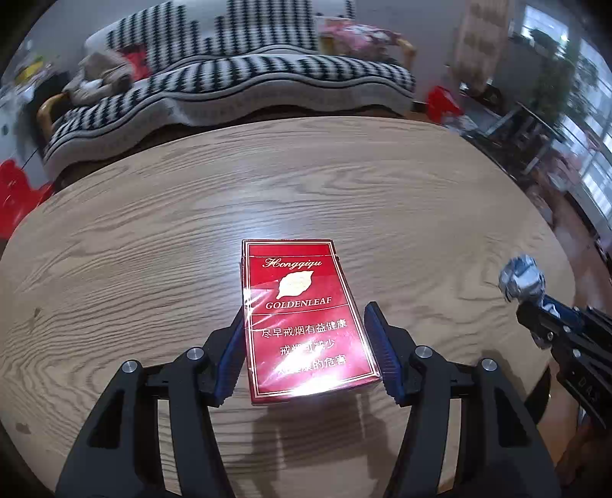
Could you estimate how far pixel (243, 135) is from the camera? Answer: 34.1 centimeters
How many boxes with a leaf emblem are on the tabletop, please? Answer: One
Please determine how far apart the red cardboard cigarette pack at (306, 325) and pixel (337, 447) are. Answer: 10.6 centimeters
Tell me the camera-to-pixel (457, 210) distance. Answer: 27.1 centimeters
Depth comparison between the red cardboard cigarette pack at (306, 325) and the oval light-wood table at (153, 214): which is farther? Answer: the oval light-wood table
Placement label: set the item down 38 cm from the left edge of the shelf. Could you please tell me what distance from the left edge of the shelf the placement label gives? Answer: 38 cm
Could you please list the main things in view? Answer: Table, cigarette pack, sofa, robot grippers, crumpled silvery object
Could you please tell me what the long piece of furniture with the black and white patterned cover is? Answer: A sofa
